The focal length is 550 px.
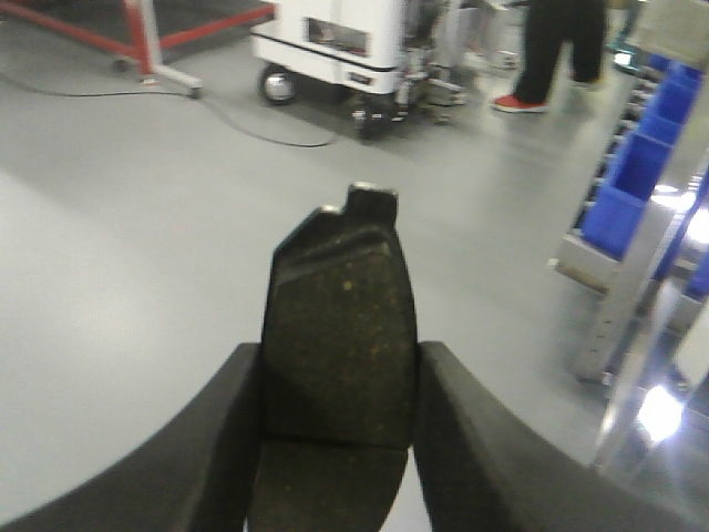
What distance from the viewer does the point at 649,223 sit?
1.058 m

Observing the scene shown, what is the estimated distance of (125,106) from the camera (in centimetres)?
252.3

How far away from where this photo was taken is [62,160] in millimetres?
2126

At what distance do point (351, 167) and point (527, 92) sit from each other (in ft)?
3.624

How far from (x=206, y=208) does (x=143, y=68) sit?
3.860ft

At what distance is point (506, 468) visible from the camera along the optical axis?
2.85 inches

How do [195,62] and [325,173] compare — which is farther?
[195,62]

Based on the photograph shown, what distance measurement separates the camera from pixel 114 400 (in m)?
1.291

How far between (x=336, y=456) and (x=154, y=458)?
2.00 inches

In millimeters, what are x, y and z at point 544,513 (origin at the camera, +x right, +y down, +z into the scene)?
(23, 31, 62)

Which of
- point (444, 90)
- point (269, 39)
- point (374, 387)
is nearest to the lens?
point (374, 387)

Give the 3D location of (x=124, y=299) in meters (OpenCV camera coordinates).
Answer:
(-0.606, 0.160, 1.551)

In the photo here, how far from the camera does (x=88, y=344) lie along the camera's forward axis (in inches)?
55.80

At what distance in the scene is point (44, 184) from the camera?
1.983 m

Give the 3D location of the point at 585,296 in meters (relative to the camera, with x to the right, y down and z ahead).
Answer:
(0.744, 0.161, 1.656)

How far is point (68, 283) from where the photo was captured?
1.590 metres

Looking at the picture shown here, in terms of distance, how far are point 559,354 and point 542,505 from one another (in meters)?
1.537

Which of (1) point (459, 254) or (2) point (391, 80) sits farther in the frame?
(2) point (391, 80)

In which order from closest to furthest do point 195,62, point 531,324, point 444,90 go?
point 531,324, point 444,90, point 195,62

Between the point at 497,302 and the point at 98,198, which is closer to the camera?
the point at 497,302

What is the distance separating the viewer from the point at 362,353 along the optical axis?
112 millimetres

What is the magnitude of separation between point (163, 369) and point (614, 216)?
1.109m

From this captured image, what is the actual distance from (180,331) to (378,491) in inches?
56.19
